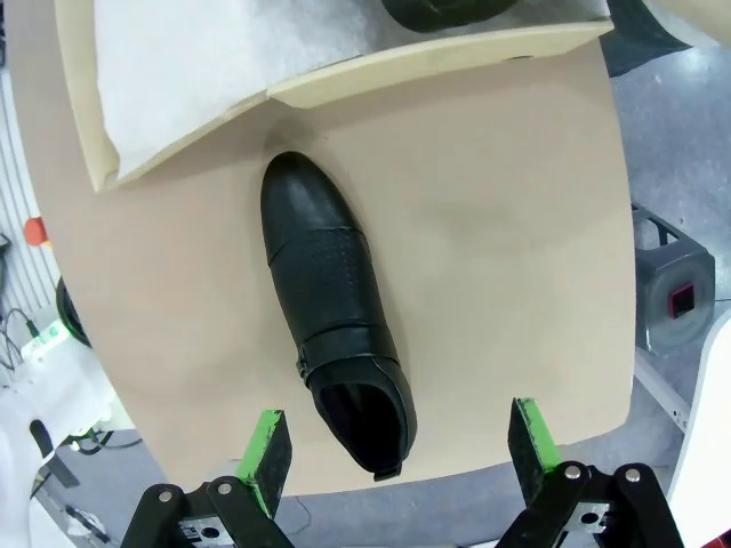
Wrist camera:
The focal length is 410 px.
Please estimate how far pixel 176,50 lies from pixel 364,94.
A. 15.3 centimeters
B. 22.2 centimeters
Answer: A.
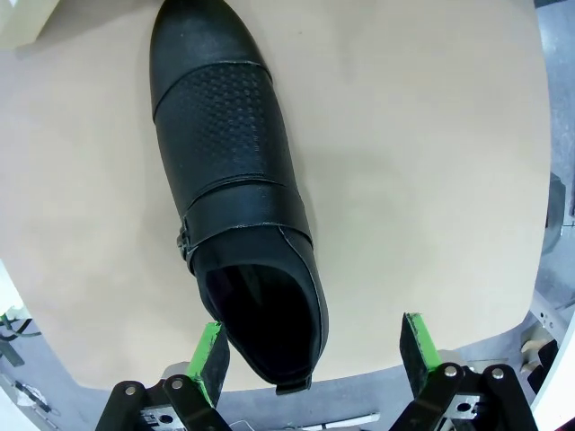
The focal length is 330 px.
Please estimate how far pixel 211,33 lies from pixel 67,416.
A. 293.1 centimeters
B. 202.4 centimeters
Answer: A.
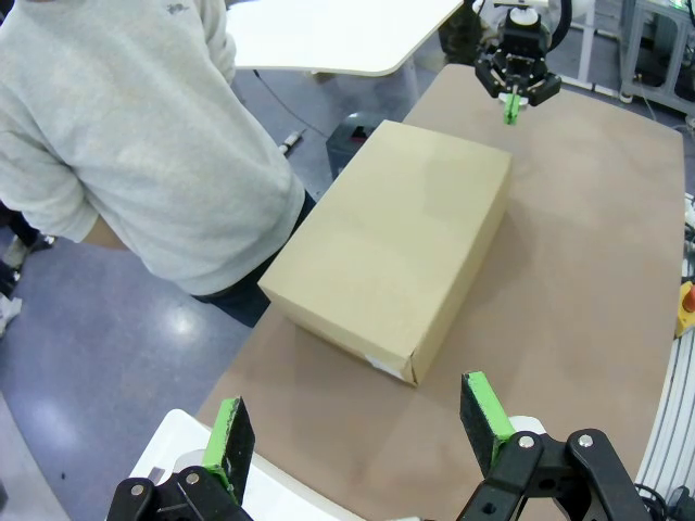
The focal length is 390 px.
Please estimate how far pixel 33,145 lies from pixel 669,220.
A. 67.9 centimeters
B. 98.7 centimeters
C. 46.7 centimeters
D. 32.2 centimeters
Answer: B.
